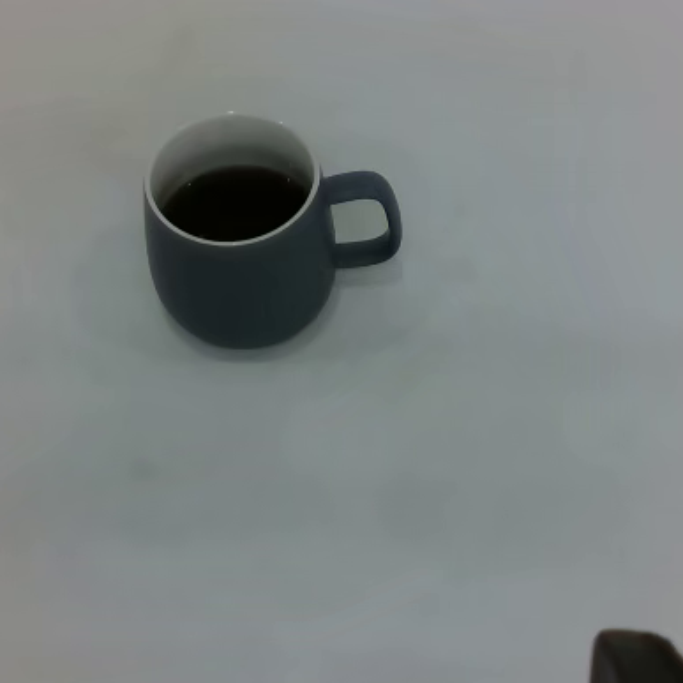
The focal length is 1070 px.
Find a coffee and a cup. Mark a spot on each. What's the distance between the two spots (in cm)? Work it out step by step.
Coffee: pixel (233, 203), depth: about 54.3 cm
Cup: pixel (244, 295), depth: about 51.8 cm
Offset across the image: about 5.0 cm
Depth offset = 54.3 - 51.8 = 2.5 cm
Distance = sqrt(offset across the image^2 + depth offset^2) = sqrt(5.0^2 + 2.5^2) = 5.6 cm
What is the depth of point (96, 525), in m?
0.51
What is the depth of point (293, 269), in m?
0.52
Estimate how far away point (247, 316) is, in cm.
53.4
